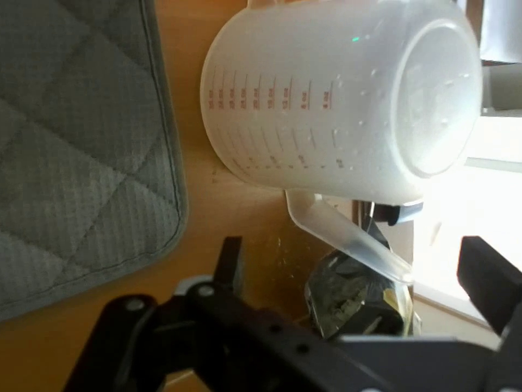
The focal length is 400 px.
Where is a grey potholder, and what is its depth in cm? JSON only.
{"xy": [56, 194], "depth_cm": 20.2}
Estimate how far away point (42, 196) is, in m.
0.20
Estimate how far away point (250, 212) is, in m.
0.29
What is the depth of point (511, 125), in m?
1.43
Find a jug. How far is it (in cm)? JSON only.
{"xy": [341, 83], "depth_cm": 17.7}
